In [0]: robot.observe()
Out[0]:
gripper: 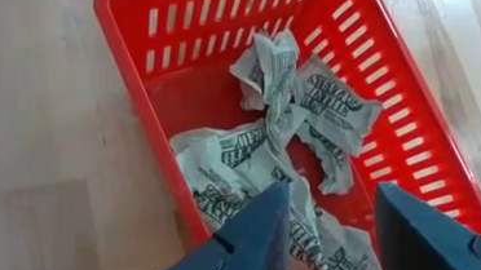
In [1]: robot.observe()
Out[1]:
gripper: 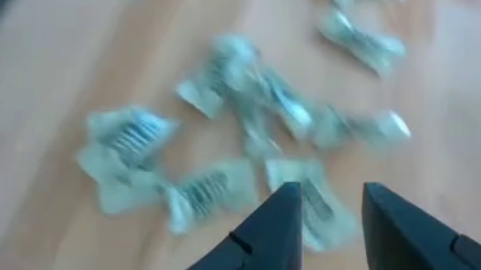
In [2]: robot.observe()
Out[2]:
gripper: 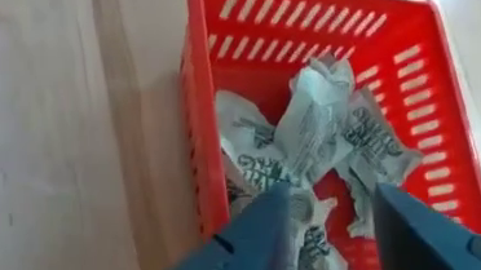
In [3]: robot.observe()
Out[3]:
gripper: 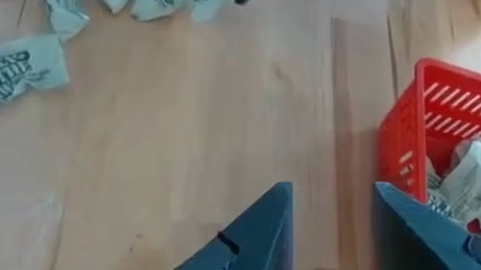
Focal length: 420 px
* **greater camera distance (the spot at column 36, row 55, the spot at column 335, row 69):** the spot at column 335, row 69
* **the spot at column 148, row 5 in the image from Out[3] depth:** 228 mm
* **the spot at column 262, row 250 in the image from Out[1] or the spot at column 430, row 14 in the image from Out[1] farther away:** the spot at column 430, row 14 in the image from Out[1]
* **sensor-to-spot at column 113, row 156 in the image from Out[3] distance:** 206 mm
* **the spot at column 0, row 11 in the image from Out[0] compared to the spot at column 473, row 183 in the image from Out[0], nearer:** the spot at column 473, row 183 in the image from Out[0]
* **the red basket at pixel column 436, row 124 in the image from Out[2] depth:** 172 mm
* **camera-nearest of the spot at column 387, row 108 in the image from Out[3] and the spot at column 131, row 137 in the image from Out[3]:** the spot at column 131, row 137 in the image from Out[3]
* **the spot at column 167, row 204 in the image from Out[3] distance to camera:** 204 mm
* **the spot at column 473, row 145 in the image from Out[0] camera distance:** 242 mm
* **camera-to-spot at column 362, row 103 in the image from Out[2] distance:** 196 mm
